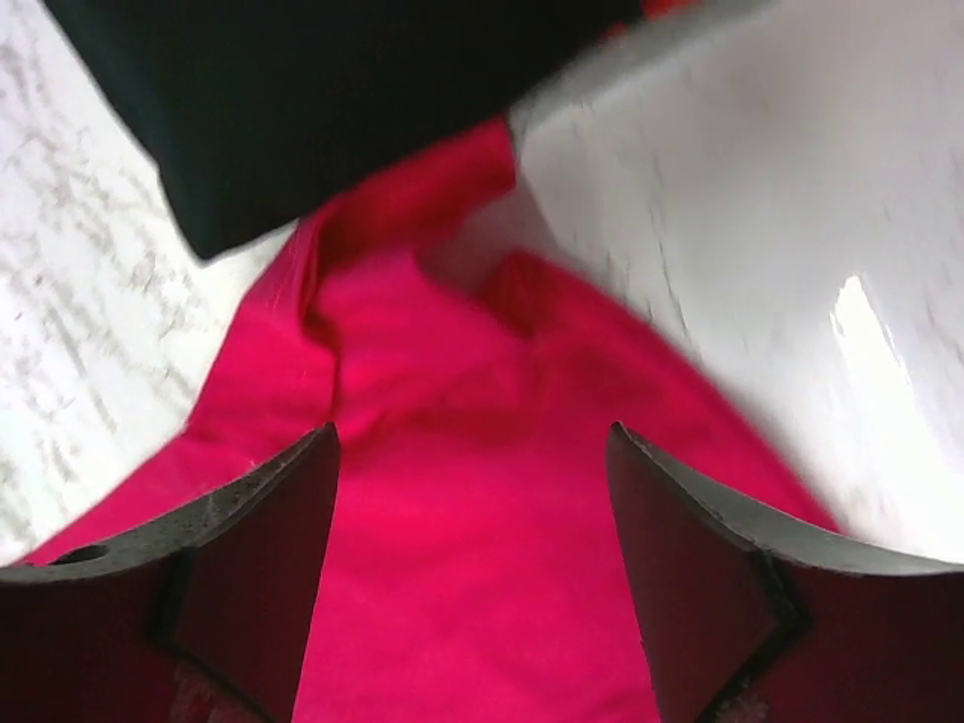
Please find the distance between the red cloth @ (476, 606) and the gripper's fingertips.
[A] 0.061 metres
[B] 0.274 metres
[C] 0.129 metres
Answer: C
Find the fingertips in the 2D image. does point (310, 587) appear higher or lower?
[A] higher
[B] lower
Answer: B
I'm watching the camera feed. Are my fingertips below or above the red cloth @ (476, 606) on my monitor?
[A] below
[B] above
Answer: B
